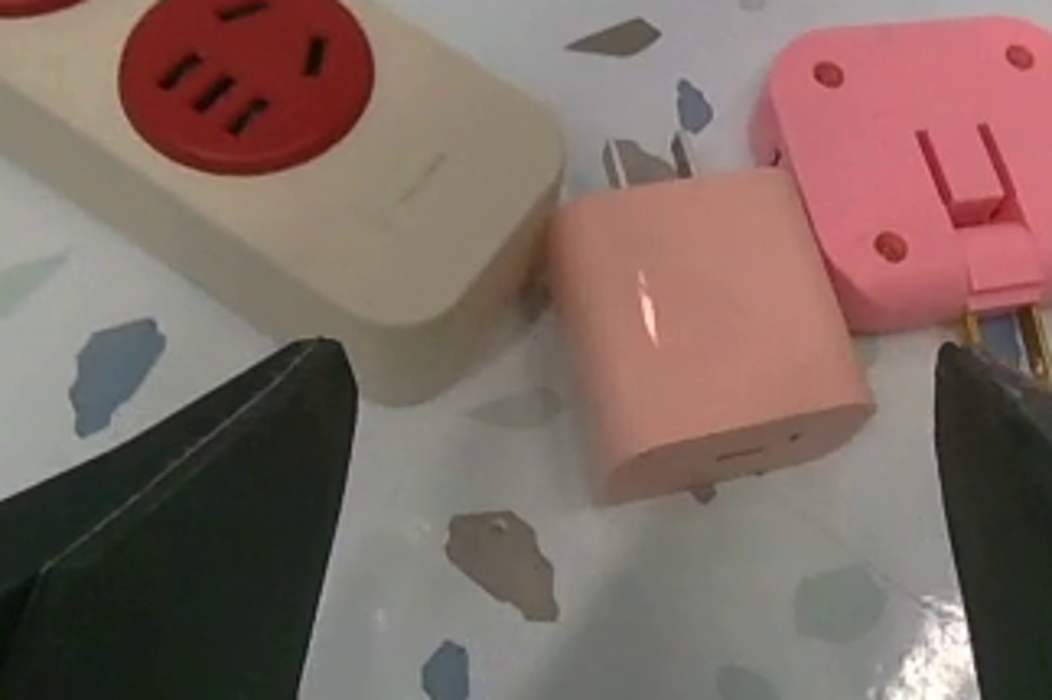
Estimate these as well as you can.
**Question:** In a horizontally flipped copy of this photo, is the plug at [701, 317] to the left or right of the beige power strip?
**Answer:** left

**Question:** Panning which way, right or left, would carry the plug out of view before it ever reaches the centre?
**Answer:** left

